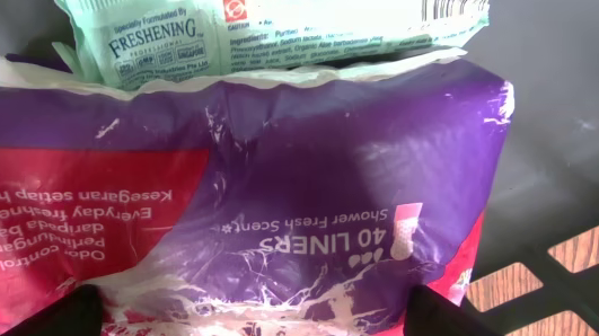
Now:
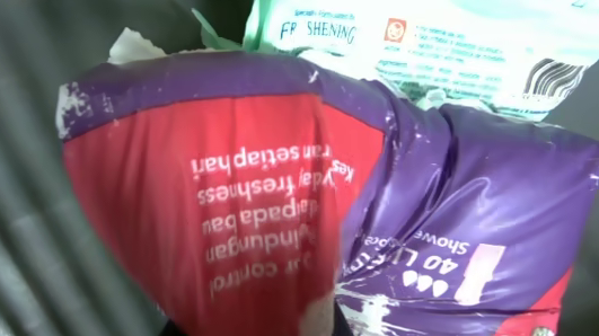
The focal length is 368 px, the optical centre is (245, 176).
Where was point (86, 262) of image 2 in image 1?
hidden
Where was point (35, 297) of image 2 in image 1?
hidden
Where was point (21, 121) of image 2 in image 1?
out of view
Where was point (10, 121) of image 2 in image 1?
out of view
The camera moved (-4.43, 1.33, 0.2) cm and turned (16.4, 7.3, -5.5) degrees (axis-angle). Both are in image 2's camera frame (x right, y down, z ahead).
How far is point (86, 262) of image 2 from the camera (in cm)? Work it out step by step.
Same point in image 1: hidden, so can't triangulate
Depth by eye ≈ 11.2 cm
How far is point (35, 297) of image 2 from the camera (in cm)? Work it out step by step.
Same point in image 1: hidden, so can't triangulate
Depth by eye ≈ 11.1 cm
